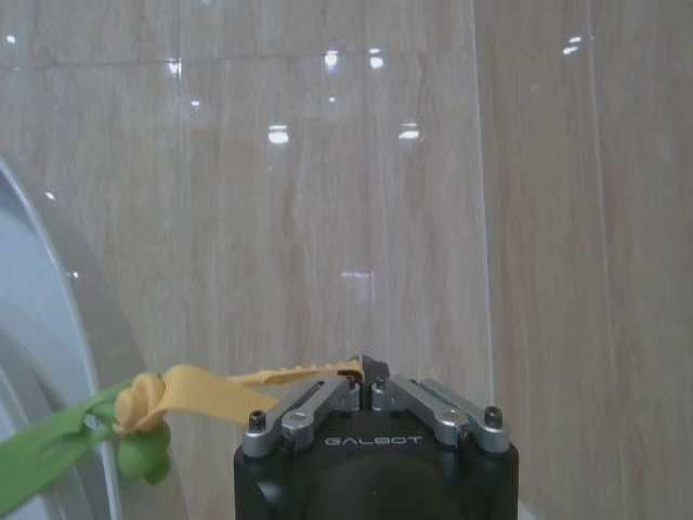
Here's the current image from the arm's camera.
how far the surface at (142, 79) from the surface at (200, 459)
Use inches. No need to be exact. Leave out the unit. 20
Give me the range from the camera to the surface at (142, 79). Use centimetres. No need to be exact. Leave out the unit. 61
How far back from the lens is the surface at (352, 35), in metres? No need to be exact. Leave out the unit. 0.62
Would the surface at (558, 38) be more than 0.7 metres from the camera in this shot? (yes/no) No
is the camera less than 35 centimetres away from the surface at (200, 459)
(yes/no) No
